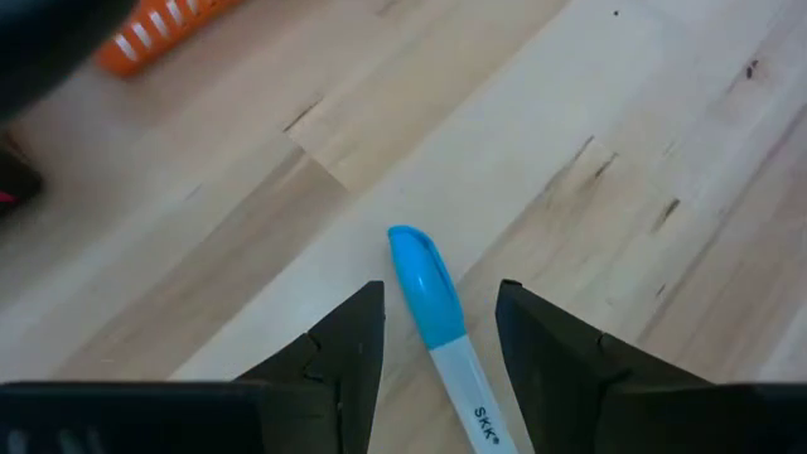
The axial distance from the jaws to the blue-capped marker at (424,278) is 1.3 cm.
